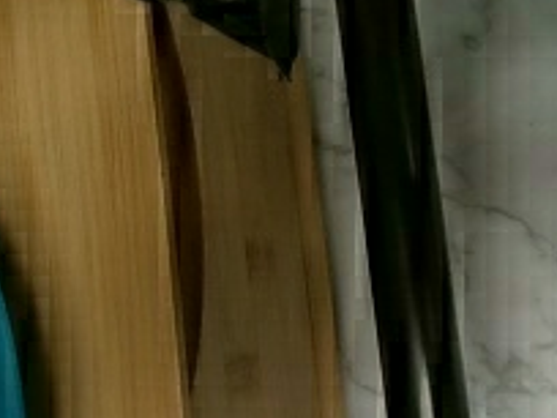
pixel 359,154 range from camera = 225 millimeters
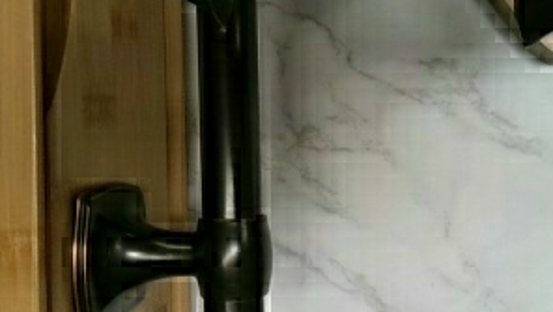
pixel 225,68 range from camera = 200 millimeters
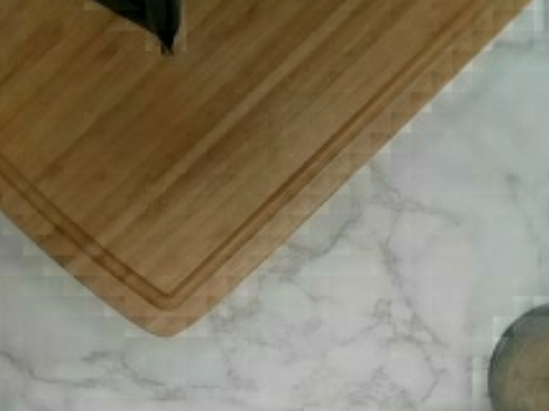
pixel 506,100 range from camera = 489 millimeters
